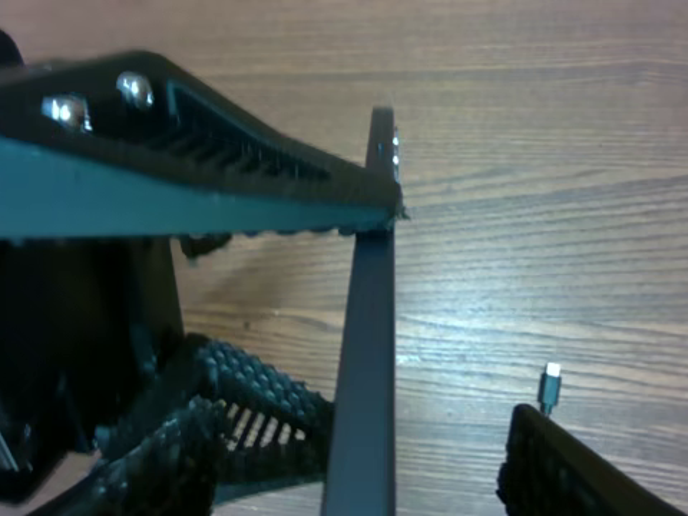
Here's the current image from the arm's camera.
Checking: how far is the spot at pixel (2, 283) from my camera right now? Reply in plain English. The range from the camera to the spot at pixel (2, 283) is 9.4 centimeters.
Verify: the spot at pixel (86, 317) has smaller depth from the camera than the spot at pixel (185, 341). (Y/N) Y
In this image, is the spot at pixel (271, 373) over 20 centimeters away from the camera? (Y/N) N
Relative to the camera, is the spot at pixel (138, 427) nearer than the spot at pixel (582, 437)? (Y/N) Y
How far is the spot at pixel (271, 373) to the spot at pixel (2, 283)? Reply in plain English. The real-world distance between the spot at pixel (271, 373) and the spot at pixel (2, 283) is approximately 8.4 centimeters.
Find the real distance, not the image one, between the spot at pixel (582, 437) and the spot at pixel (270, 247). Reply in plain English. The spot at pixel (582, 437) and the spot at pixel (270, 247) are 25.9 centimeters apart.
